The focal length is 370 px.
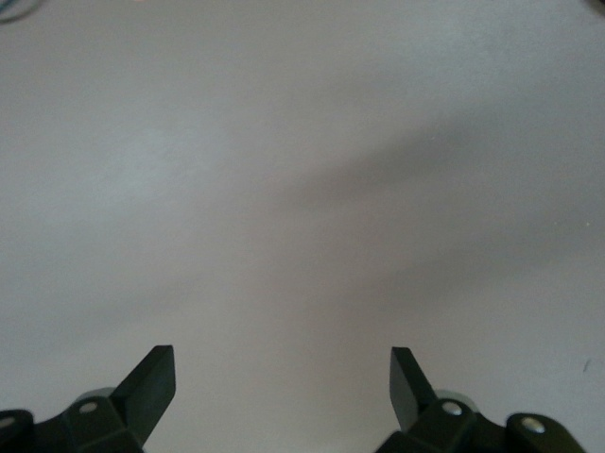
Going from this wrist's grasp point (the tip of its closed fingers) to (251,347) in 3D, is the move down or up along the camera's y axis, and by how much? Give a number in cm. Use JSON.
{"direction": "down", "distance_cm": 8.2}

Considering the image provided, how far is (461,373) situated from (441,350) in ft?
0.156

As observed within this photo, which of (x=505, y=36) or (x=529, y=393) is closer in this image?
(x=505, y=36)

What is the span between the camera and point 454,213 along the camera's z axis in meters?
0.416

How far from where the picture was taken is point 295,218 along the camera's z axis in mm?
406

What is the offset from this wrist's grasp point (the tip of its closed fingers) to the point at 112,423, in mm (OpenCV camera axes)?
(-44, -8, -63)

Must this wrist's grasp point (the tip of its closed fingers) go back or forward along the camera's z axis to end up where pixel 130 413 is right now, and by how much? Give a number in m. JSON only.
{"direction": "back", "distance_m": 0.048}

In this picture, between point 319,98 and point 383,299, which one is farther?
point 383,299

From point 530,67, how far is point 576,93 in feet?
0.198

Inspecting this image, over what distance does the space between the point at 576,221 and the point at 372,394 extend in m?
0.327

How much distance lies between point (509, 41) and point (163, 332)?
0.497 metres

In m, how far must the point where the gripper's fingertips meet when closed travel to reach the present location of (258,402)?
0.350

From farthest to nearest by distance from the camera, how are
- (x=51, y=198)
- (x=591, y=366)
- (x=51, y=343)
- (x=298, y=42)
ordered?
(x=591, y=366) > (x=51, y=343) > (x=51, y=198) > (x=298, y=42)

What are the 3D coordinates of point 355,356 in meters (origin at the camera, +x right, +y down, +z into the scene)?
(0.063, 0.158, 0.460)

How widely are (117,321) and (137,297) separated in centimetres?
4.0

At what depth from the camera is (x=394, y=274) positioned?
432 mm

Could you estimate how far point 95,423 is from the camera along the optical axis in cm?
10.0

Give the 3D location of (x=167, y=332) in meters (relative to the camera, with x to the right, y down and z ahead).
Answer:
(-0.165, 0.122, 0.437)

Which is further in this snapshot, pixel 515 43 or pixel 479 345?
pixel 479 345

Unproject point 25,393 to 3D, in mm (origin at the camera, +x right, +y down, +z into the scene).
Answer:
(-345, 201, 449)

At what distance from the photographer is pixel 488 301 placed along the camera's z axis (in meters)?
0.451

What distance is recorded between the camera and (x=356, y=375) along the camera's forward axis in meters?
0.469

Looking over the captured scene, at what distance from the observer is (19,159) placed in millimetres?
374

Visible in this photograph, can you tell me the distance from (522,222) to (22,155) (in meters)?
0.550

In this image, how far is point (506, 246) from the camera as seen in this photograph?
0.432m

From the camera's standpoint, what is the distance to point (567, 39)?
14.65 inches

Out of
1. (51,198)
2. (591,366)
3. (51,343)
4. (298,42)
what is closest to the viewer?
(298,42)
